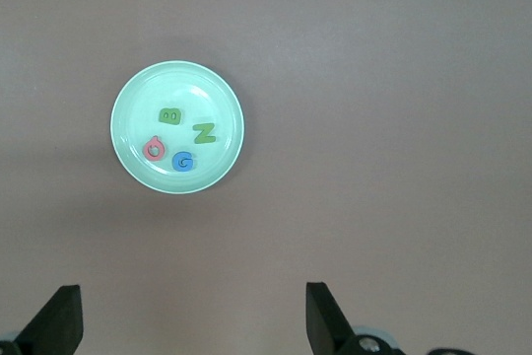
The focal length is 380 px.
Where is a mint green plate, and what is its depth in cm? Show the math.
Location: (175, 127)
Edge pixels: (110, 127), (243, 127)
Size in pixels = 243 − 110 = 133 px
Real size ≈ 19.8 cm
Distance from the camera = focal length × real size ÷ size in pixels = 380 × 19.8 ÷ 133 = 56.6 cm
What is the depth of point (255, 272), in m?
0.625
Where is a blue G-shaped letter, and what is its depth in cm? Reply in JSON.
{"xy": [182, 160], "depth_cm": 59.2}
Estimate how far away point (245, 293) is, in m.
0.631
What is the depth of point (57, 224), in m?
0.619
